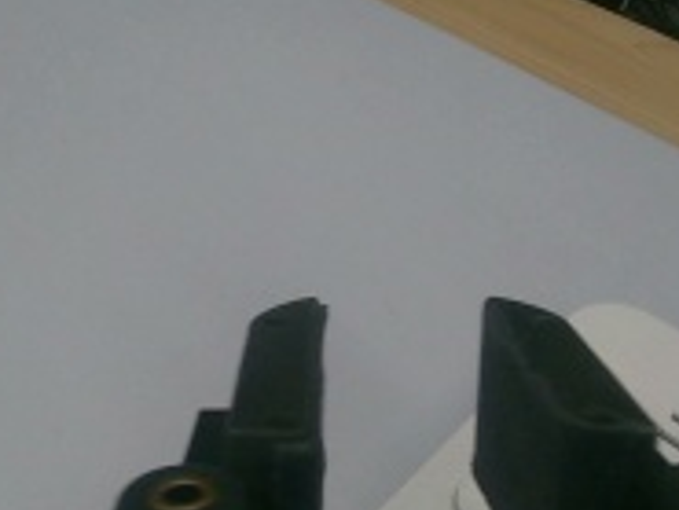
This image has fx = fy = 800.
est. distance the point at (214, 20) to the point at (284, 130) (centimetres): 9
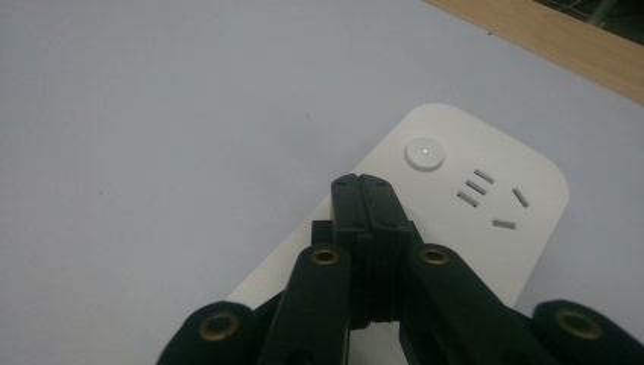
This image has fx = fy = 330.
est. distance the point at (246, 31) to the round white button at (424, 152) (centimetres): 15
